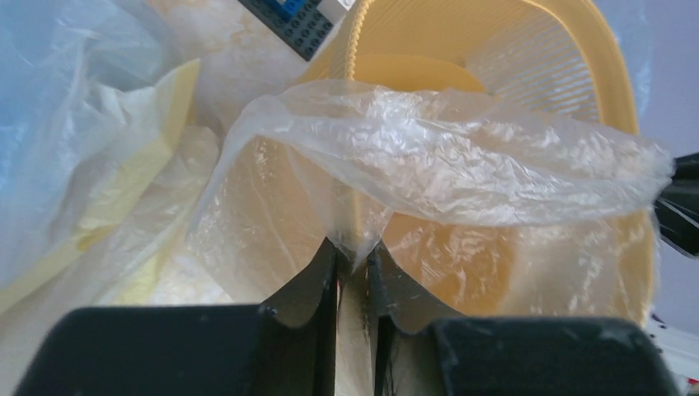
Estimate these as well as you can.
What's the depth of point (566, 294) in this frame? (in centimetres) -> 24.7 cm
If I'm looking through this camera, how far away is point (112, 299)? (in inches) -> 12.8 in
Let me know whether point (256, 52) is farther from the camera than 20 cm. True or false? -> True
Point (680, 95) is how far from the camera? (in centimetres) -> 62.2 cm
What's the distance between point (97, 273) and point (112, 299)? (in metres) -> 0.029 m
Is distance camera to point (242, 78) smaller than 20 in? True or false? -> True
